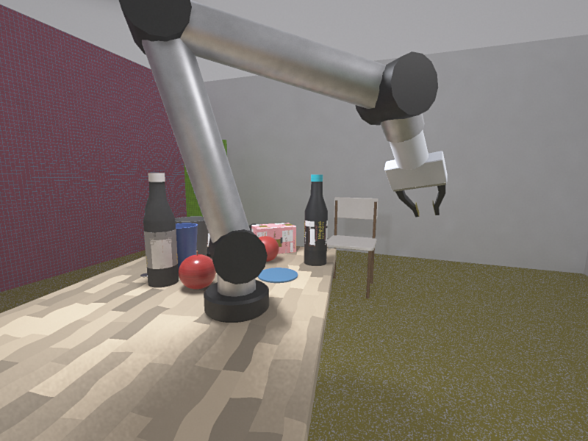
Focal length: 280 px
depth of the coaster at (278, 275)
It's 64.8 cm away.
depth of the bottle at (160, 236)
It's 56.7 cm away.
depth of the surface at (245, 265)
It's 44.3 cm away.
